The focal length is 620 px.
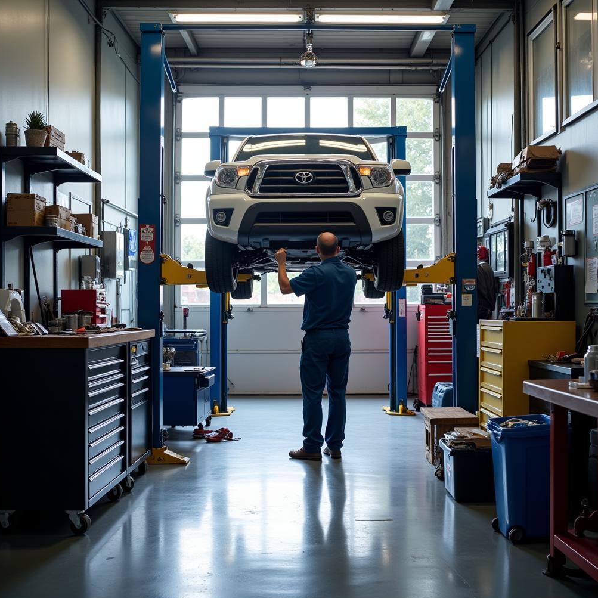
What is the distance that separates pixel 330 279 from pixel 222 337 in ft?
9.11

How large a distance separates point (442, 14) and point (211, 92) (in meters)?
4.57

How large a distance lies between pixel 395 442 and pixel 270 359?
3.96 meters

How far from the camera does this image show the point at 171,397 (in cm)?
573

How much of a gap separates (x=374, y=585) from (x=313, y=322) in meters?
2.33

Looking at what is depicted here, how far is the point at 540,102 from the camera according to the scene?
659 centimetres

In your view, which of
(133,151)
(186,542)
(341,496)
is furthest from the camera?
(133,151)

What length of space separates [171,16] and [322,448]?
408 cm

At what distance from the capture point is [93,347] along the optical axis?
326cm

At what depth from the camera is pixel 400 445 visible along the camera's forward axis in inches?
216

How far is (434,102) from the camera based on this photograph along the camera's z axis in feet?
32.0

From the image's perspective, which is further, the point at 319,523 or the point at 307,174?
the point at 307,174

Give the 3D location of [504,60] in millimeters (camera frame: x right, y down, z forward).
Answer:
(2564, -2981, 7779)

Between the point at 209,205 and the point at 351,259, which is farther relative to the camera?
the point at 351,259

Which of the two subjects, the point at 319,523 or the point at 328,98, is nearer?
the point at 319,523

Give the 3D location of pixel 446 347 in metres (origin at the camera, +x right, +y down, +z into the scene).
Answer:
(1.96, 0.65, 8.22)

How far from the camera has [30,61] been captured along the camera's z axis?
524 cm

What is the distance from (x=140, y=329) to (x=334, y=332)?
141 cm

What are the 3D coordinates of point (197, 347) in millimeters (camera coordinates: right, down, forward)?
(-1277, 605, 7773)

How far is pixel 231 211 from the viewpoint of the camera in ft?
12.9

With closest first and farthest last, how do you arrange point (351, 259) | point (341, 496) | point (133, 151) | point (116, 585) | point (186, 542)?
point (116, 585) → point (186, 542) → point (341, 496) → point (351, 259) → point (133, 151)

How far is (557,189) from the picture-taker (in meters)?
5.84

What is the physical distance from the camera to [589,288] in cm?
496
